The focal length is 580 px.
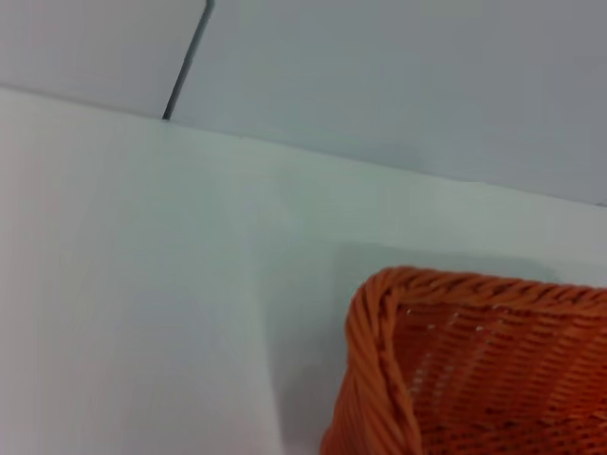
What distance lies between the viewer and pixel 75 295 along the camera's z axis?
10.39 inches

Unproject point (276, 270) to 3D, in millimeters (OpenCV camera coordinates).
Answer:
(-12, 23, 321)

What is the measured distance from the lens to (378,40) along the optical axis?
0.33m

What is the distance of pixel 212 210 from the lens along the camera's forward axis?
328 mm

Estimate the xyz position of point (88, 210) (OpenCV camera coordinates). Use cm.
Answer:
(-10.5, -1.0, 29.3)

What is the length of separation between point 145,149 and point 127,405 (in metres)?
0.15

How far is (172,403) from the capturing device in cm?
25.2

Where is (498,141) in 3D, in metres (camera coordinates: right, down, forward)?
(0.149, -0.065, 0.430)

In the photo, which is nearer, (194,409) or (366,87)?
(194,409)

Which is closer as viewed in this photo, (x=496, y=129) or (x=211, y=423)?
(x=211, y=423)

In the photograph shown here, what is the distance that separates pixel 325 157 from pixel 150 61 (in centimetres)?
14.1

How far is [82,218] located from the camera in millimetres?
289

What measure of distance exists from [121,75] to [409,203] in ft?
0.69

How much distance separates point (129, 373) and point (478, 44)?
0.886 ft

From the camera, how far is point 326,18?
309 mm

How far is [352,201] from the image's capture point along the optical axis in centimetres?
38.5

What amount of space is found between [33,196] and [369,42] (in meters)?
0.20

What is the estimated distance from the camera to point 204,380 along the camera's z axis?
265 millimetres

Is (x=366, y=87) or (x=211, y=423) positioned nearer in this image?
(x=211, y=423)

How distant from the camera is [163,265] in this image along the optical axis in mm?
293

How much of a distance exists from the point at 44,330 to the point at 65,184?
0.267 feet
